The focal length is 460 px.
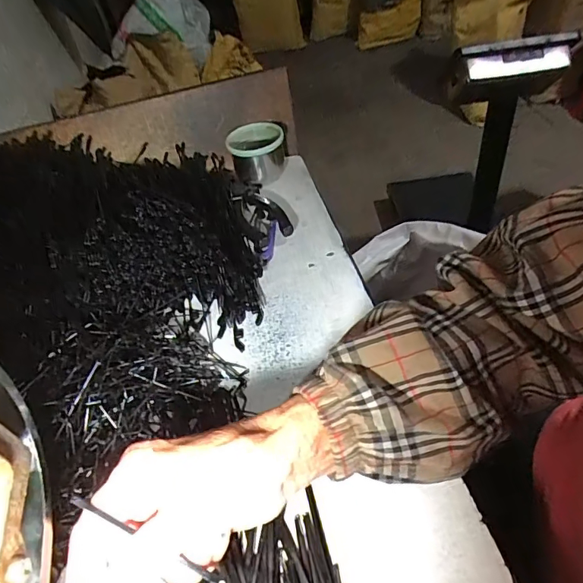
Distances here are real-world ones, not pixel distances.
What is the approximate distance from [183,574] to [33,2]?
197.8 centimetres

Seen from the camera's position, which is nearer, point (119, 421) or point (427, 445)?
point (427, 445)

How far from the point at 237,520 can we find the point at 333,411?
0.077 m

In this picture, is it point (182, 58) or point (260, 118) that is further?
point (182, 58)

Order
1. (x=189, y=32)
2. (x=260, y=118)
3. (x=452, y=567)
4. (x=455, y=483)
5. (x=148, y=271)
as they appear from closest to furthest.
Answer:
(x=452, y=567) → (x=455, y=483) → (x=148, y=271) → (x=260, y=118) → (x=189, y=32)

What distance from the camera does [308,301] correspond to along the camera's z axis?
1.386ft

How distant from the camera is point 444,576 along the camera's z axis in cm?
26.0

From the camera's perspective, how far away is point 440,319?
30.2cm

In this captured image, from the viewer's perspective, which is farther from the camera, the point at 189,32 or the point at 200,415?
the point at 189,32

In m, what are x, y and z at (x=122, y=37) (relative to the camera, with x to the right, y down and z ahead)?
(-0.801, -1.204, 2.166)

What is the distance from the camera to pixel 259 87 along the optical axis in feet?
1.834

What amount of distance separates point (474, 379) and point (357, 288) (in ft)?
0.524

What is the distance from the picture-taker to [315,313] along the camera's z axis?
1.346 ft

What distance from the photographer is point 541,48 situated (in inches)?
35.80

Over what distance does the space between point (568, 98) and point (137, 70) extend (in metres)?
2.146

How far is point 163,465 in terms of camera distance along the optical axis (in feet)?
0.779

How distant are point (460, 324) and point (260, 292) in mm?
199

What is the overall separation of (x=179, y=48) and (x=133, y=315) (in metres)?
2.067

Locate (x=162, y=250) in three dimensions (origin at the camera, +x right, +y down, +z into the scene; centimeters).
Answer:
(-11.3, -3.6, 40.0)

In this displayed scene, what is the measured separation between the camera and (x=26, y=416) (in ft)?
0.729

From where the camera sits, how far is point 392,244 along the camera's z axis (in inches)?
34.68

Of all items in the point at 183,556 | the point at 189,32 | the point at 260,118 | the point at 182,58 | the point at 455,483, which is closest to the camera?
the point at 183,556

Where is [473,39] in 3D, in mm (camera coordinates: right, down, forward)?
(846, -1175, 2126)
